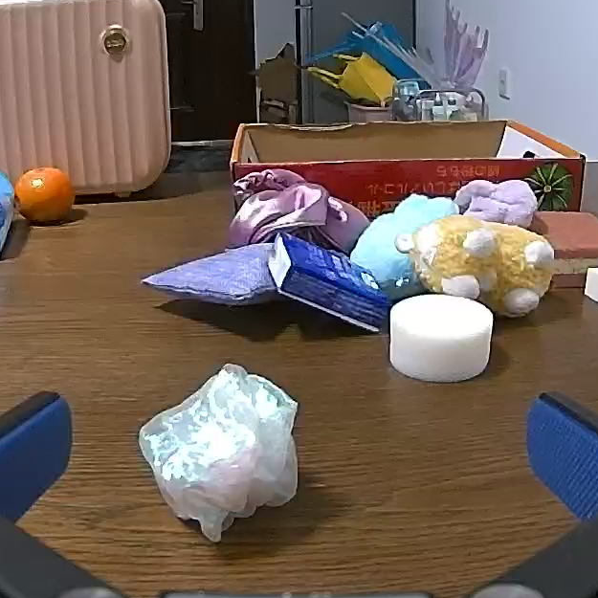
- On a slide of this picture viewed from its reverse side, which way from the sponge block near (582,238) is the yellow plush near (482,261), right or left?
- Right.
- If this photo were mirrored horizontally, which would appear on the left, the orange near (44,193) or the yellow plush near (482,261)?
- The yellow plush.
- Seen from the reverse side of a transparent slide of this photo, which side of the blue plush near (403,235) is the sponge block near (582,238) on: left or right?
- Left.
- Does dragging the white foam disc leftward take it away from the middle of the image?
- No.
